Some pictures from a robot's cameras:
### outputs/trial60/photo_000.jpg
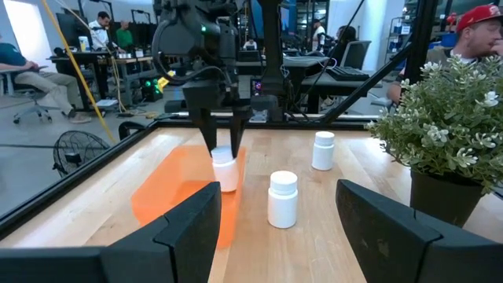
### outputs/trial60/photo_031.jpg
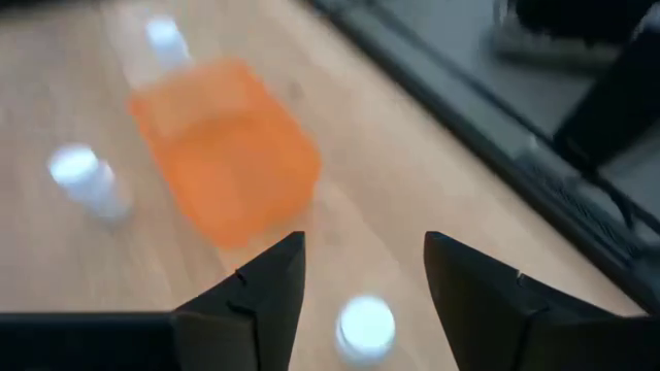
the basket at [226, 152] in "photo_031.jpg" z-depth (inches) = 15
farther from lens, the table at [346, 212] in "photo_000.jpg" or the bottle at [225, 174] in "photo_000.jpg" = bottle
